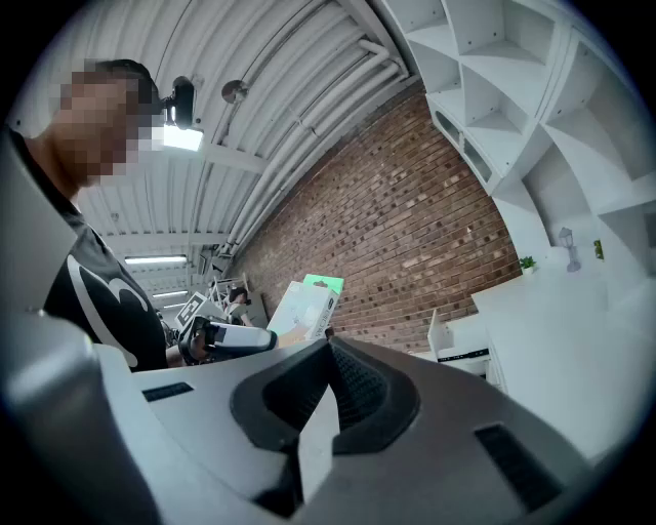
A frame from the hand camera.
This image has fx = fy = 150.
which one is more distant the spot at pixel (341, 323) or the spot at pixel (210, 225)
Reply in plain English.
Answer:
It would be the spot at pixel (210, 225).
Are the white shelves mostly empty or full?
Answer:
Mostly empty
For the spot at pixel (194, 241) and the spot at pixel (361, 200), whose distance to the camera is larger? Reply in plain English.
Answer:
The spot at pixel (194, 241) sits farther back.
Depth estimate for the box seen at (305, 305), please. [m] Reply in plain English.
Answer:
About 0.18 m.
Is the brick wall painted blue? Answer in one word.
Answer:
No
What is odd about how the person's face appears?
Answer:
It is pixelated
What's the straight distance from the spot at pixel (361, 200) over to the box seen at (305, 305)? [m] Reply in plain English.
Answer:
Roughly 1.35 m in a straight line.
